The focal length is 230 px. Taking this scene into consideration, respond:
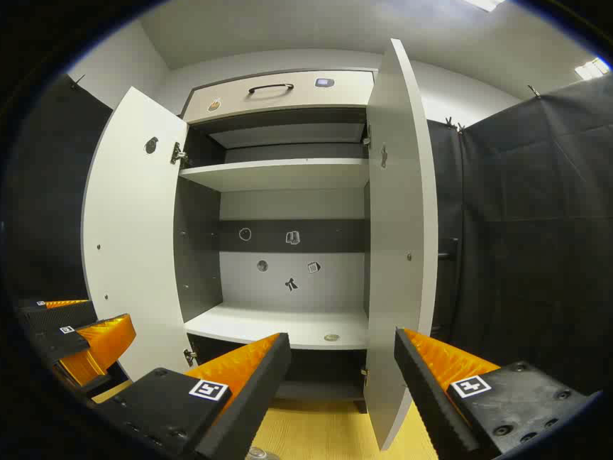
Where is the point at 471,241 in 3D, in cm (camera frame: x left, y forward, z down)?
(-84.3, 94.1, 6.3)

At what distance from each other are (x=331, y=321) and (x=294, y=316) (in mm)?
118

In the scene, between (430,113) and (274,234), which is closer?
(274,234)

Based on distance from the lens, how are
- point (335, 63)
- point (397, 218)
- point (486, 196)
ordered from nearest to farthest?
point (397, 218) → point (486, 196) → point (335, 63)

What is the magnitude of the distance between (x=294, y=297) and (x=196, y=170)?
54.4 centimetres

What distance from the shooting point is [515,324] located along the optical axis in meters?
0.575

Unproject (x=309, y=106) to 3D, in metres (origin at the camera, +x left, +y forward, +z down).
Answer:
(0.003, 0.448, -0.318)

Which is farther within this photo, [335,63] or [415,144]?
[335,63]

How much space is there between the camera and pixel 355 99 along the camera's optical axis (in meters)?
0.430

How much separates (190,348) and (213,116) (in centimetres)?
67.1

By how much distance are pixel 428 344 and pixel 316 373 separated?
2.248 feet

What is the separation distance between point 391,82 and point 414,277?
0.961ft

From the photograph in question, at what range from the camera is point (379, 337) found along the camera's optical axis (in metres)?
0.337

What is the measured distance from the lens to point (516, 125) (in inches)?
23.27

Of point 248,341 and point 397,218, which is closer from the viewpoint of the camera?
point 397,218

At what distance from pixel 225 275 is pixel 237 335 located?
0.322 metres

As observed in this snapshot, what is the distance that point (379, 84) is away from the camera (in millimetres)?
303

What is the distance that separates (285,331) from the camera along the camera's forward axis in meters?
0.525

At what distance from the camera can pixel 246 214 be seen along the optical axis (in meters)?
0.764

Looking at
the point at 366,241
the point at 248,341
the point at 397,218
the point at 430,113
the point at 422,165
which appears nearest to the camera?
the point at 422,165

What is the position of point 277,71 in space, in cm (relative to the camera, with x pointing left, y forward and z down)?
(9.5, 45.6, -46.9)

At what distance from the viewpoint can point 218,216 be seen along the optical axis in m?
0.755

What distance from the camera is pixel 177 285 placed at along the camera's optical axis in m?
0.496
